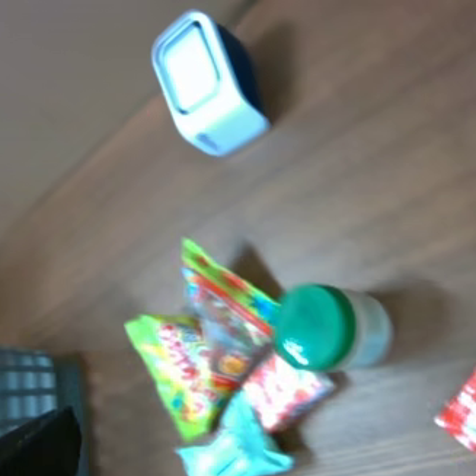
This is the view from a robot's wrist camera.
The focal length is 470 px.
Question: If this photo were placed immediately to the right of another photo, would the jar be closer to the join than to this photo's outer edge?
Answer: no

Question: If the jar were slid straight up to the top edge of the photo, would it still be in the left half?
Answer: no

